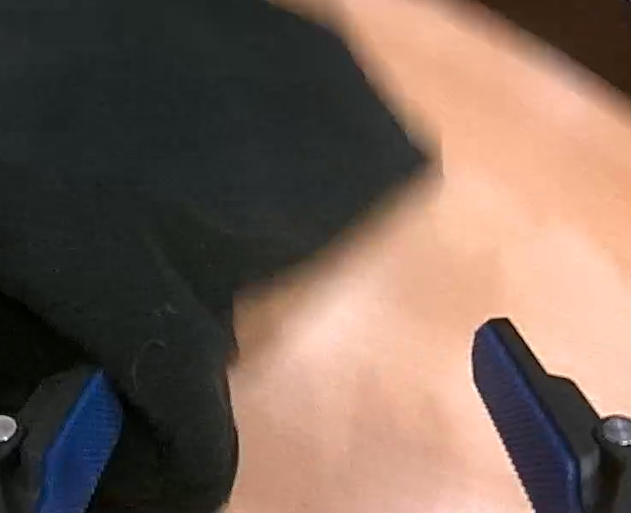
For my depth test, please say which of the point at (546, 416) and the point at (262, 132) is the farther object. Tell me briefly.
Farther: the point at (262, 132)
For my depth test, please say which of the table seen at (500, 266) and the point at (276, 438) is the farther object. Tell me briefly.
Farther: the table seen at (500, 266)
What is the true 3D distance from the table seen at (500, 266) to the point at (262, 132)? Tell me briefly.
13.6 cm
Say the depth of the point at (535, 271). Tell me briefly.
26.4 cm.
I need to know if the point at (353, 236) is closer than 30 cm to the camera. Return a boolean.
True
